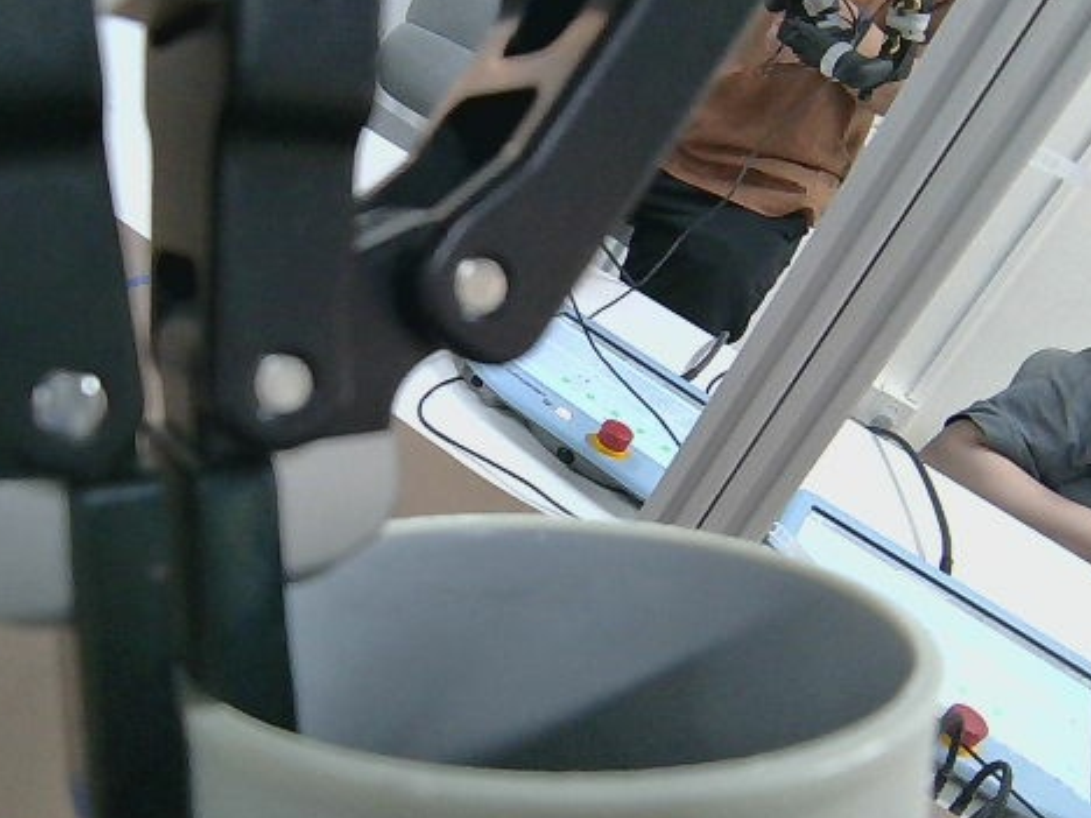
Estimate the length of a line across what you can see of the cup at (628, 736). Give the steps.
Physical size ~ 7.3 cm
Opposite edges: (189, 736), (933, 736)
Size in the image = 933 - 189 = 744 px
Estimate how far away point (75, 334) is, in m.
0.092
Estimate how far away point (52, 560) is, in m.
0.098
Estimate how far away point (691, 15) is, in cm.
10.3
